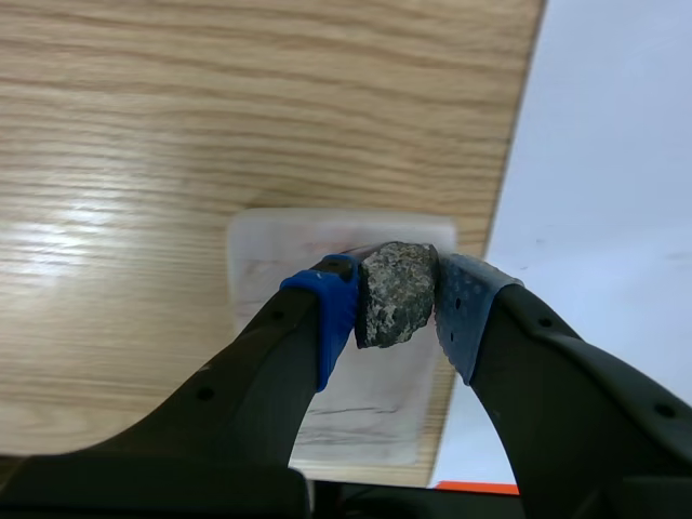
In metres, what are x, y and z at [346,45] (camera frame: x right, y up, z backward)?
(-0.001, 0.050, -0.094)

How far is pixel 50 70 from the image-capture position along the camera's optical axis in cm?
9.9

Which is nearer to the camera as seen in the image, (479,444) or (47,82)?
(47,82)

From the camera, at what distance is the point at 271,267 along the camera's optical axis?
11.1 cm

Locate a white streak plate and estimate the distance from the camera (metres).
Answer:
(276, 254), 0.109 metres

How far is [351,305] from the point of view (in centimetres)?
12.7

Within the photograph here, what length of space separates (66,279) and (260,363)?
0.276ft

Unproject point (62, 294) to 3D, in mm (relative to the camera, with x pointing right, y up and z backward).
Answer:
(-91, -9, -133)

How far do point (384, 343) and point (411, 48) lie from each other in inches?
3.17

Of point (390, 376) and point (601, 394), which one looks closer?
point (601, 394)

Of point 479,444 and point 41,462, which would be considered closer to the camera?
point 41,462

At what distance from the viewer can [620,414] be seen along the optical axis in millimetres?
73

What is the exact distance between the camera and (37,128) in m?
0.106

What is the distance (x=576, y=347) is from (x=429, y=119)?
0.061m

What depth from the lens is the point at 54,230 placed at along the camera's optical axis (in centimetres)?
12.1

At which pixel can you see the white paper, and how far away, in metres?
(616, 162), 0.106 metres

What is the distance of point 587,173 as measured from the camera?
10.7cm

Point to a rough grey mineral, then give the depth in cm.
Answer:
(395, 290), 12.3 cm

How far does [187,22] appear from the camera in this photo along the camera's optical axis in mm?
93

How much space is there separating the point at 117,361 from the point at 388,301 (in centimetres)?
9.8
